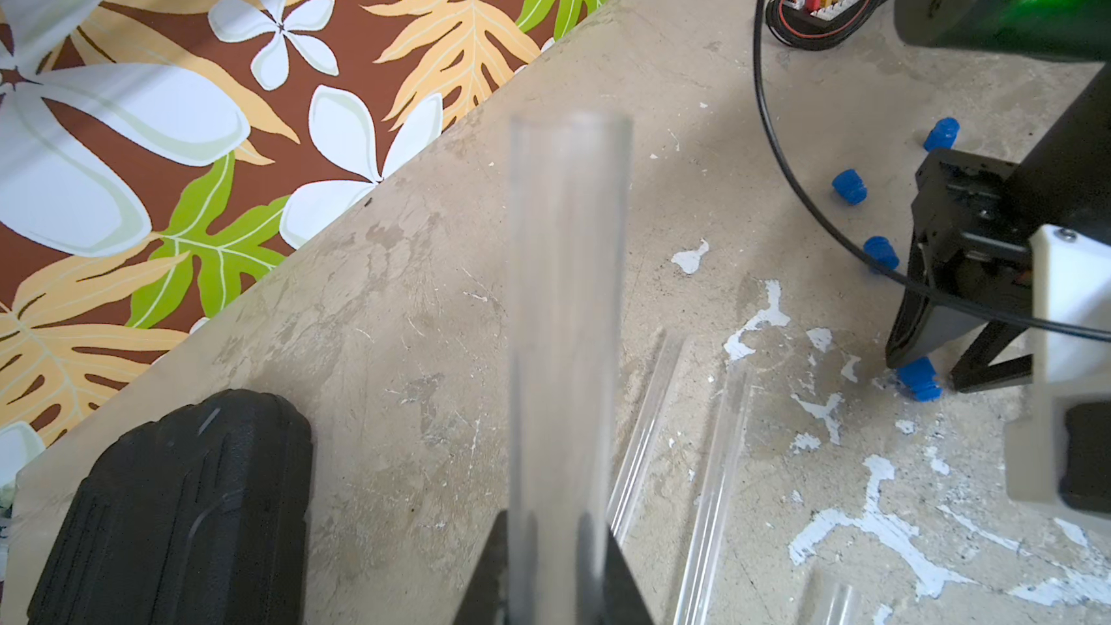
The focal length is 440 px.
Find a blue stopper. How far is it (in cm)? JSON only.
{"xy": [945, 127], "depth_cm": 30.6}
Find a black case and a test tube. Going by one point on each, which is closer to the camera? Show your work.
Black case: at (171, 584), depth ≈ 23.7 cm
Test tube: at (553, 560), depth ≈ 7.6 cm
Compare the depths: 7.6 < 23.7
Answer: test tube
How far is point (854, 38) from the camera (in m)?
0.398
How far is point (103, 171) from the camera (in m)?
0.359
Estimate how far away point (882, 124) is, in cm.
34.2
